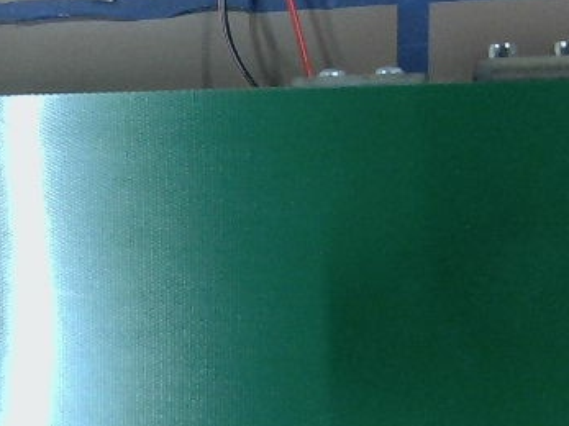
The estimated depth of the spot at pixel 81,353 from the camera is 8.2 inches.
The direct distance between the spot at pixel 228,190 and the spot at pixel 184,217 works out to 0.6 inches.
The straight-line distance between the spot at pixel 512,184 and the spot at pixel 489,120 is 0.6 inches.
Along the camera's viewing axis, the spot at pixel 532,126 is 7.2 inches out.
